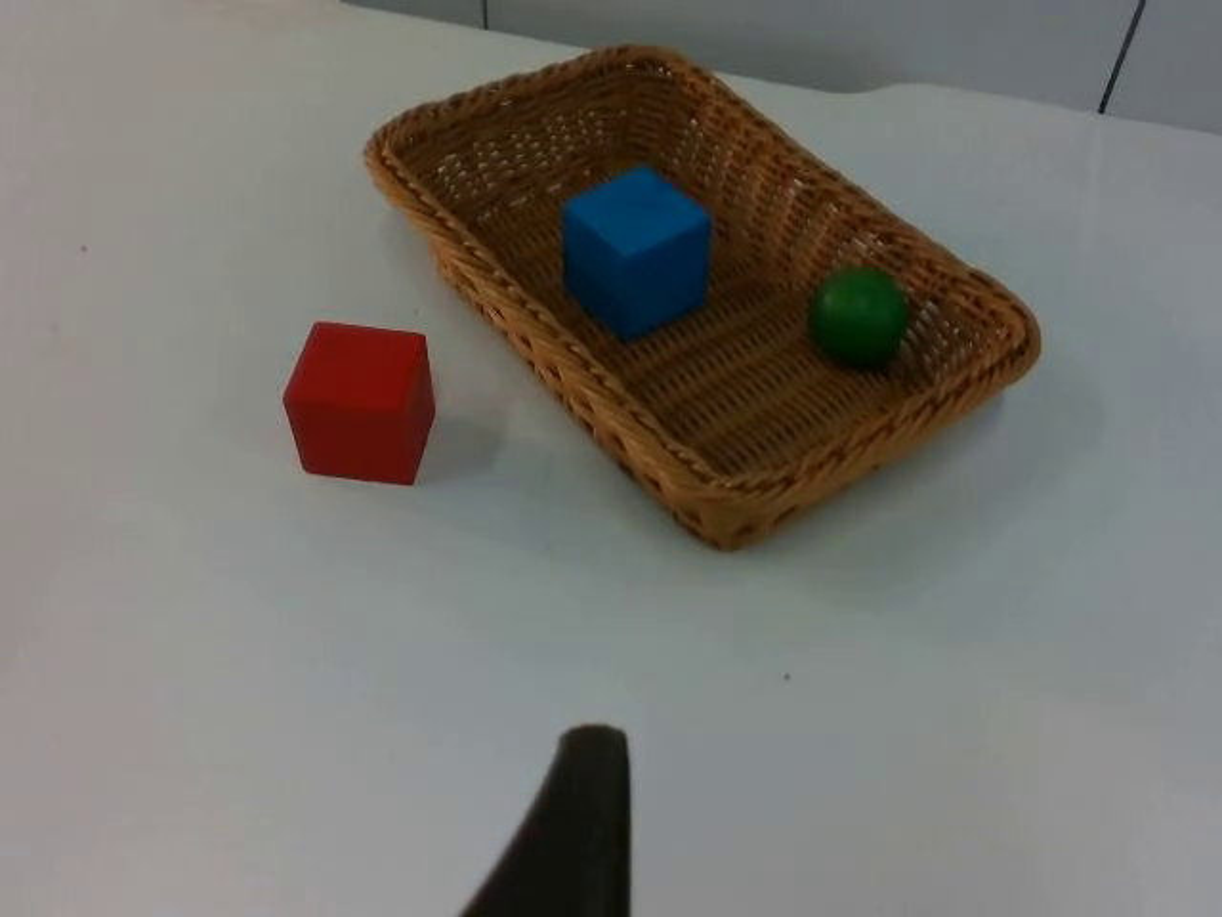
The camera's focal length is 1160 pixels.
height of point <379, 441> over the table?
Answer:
2.8 cm
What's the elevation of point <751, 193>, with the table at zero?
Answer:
2.9 cm
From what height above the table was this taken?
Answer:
38.9 cm
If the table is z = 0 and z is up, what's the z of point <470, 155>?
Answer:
4.2 cm
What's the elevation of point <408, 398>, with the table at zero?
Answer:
4.5 cm
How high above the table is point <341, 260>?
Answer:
0.0 cm
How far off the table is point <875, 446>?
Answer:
6.5 cm
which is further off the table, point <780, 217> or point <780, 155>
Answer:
point <780, 155>
